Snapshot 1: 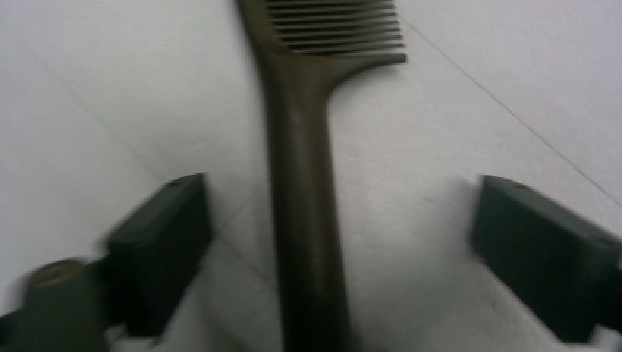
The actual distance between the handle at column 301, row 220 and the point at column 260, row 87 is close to 46 millimeters.
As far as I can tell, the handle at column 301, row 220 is 87 millimeters from the camera.
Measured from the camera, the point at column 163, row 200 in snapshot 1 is 72 millimeters away.
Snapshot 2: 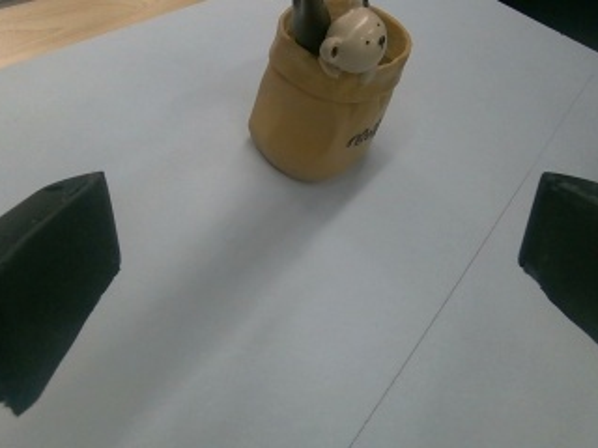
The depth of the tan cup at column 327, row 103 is 205 millimeters.
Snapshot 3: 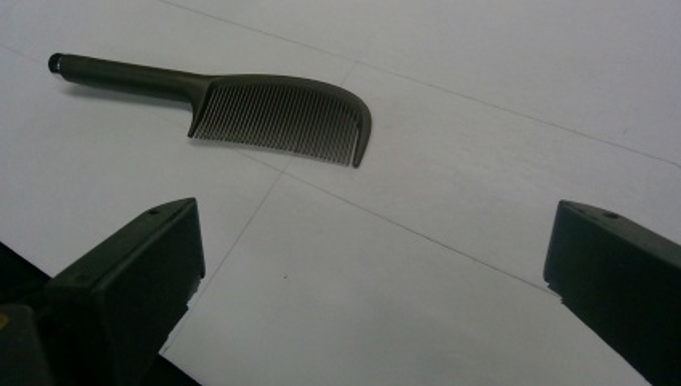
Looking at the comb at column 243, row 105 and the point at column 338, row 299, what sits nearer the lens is the point at column 338, row 299.
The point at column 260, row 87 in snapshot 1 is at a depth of 104 millimeters.
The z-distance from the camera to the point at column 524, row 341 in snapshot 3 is 153 millimeters.
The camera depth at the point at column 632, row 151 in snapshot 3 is 185 millimeters.
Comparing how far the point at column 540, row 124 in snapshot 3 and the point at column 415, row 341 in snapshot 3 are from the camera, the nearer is the point at column 415, row 341 in snapshot 3.
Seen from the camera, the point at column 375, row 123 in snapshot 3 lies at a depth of 210 millimeters.
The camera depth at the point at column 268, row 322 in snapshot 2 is 194 millimeters.
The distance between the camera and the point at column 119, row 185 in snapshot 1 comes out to 103 millimeters.
